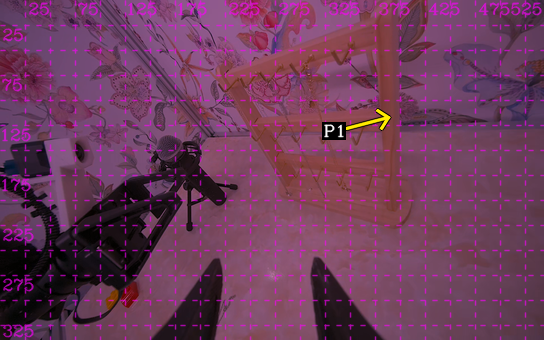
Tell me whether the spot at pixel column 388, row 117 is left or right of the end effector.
Right.
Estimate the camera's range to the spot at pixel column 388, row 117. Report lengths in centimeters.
19.7 cm.
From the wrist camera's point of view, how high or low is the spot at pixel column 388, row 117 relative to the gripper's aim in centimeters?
Up: 3.9 cm.
